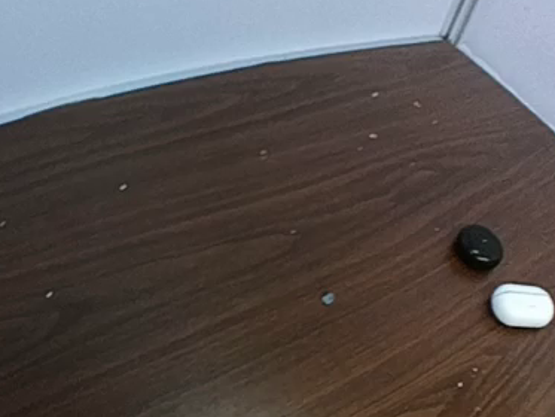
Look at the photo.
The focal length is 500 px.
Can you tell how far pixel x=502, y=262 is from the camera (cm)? 46.7
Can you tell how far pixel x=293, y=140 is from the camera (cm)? 51.7
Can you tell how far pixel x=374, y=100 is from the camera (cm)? 60.4
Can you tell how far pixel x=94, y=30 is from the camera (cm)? 47.3
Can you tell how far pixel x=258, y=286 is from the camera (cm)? 39.1
